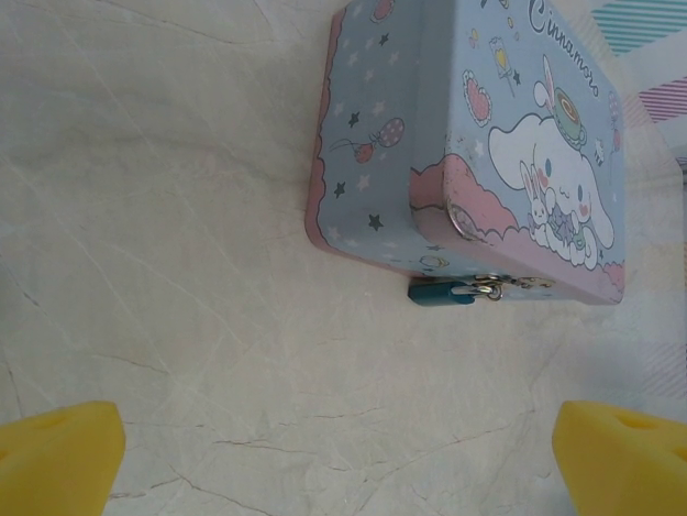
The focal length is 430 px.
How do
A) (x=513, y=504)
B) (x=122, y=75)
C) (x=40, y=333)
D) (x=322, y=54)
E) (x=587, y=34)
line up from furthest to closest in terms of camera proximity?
(x=587, y=34)
(x=513, y=504)
(x=322, y=54)
(x=122, y=75)
(x=40, y=333)

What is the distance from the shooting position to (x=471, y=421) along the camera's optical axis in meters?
0.263

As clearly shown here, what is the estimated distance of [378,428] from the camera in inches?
8.29

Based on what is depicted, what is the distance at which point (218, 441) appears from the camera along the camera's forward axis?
0.156 meters

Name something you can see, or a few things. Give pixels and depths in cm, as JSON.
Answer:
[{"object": "padlock", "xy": [439, 292], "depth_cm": 22.0}]

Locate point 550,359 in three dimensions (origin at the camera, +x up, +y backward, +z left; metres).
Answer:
(-0.080, -0.342, -0.163)

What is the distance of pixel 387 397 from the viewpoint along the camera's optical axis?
0.710 feet

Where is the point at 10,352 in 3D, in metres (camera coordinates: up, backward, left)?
(-0.027, -0.118, 0.094)

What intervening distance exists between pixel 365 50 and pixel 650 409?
0.546m

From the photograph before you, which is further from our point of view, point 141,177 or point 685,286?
point 685,286

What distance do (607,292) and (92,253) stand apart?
9.21 inches

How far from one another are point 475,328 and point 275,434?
153 millimetres

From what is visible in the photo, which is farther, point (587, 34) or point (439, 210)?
point (587, 34)

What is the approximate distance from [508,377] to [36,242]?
281mm

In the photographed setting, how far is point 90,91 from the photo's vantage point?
0.137m

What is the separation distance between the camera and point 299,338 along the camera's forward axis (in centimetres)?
18.4

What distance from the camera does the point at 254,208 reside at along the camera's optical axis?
17.4 centimetres

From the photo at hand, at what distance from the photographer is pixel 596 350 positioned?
40.8 cm
